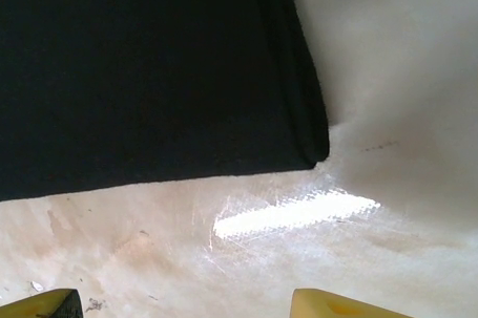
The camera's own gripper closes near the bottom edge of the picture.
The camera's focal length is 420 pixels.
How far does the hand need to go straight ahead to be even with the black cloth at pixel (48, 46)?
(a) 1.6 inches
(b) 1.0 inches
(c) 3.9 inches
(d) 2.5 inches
(d) 2.5 inches
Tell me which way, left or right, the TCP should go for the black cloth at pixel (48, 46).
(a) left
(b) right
(a) left
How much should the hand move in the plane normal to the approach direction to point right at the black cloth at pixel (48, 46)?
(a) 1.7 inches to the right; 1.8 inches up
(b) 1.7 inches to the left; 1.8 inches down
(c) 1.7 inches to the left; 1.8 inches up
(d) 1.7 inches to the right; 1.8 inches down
(c) 1.7 inches to the left; 1.8 inches up
